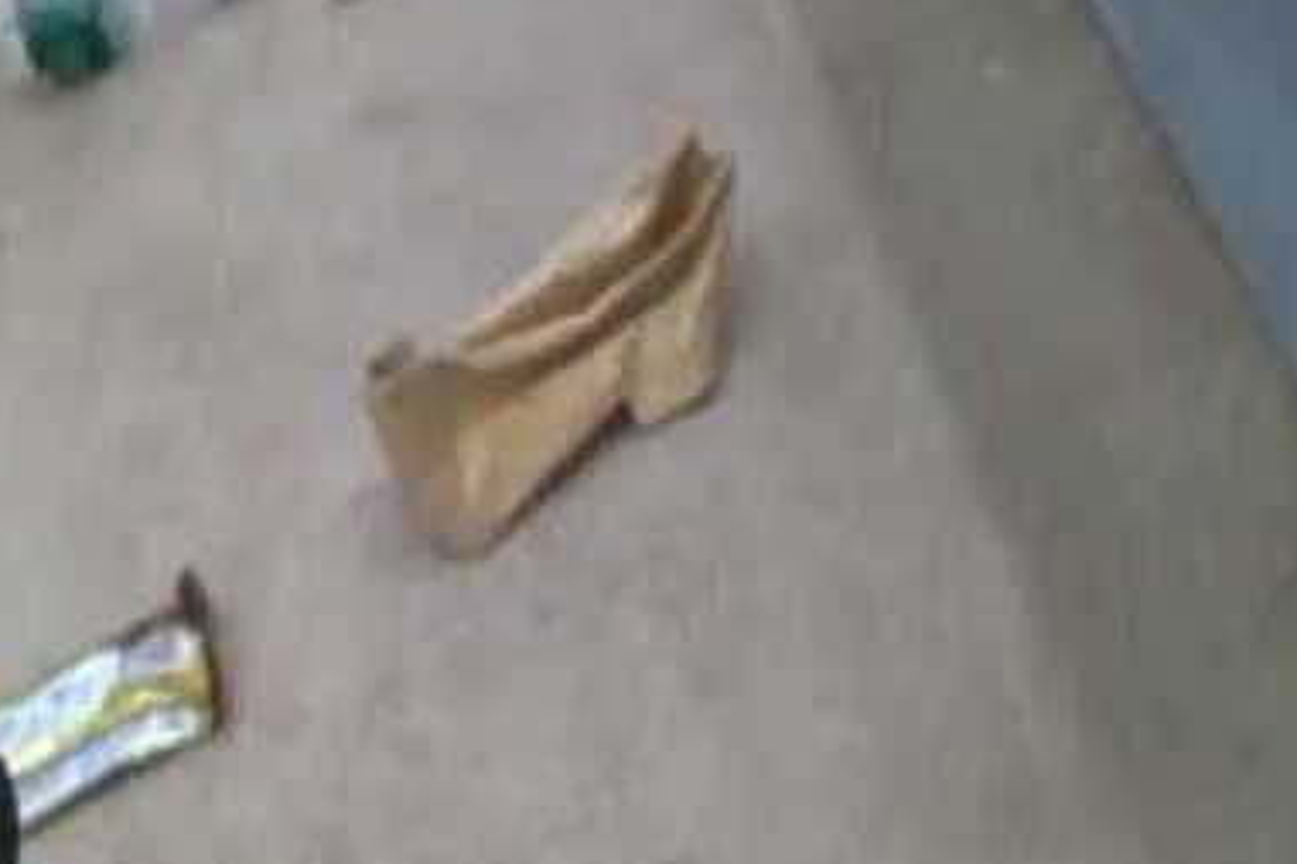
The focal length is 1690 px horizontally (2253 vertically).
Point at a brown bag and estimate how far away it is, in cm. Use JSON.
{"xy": [605, 336], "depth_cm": 72.8}
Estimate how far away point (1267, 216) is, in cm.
60.5
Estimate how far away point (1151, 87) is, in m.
0.720
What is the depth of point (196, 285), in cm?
92.7
